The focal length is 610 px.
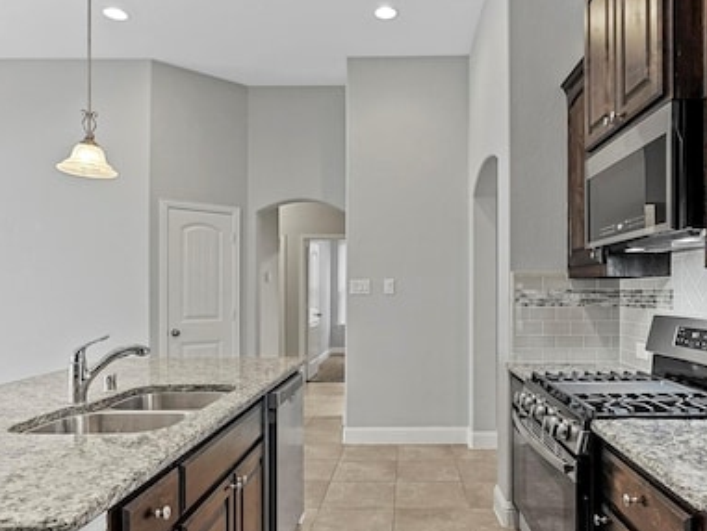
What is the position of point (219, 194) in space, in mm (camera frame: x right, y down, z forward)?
(-1217, -656, 5782)

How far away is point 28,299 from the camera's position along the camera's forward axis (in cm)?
535

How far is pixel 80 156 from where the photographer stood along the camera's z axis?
11.1 ft

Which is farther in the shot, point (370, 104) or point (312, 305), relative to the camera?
point (312, 305)

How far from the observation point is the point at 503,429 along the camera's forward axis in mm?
3232

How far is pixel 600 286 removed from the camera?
10.2 feet

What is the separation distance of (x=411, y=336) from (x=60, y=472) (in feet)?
12.7

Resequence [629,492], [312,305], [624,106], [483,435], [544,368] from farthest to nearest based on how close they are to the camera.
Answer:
[312,305]
[483,435]
[544,368]
[624,106]
[629,492]

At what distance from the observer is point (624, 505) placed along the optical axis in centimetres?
144

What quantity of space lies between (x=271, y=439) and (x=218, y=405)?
24.6 inches

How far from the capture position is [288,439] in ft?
8.91

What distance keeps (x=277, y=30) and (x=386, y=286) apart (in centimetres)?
215

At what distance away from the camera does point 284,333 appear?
26.5 feet

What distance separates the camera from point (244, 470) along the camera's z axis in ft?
6.99

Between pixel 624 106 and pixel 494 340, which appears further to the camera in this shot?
pixel 494 340

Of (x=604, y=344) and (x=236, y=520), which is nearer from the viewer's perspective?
(x=236, y=520)

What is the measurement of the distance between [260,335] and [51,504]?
5125mm

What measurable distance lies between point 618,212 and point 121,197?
4311 millimetres

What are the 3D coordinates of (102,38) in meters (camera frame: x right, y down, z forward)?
(-1.91, -1.75, 4.95)

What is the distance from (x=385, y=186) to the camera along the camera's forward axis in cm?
503

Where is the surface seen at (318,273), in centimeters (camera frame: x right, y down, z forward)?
(-58, 16, 1064)

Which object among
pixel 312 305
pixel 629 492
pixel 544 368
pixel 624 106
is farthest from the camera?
pixel 312 305

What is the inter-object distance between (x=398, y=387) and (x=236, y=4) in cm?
311
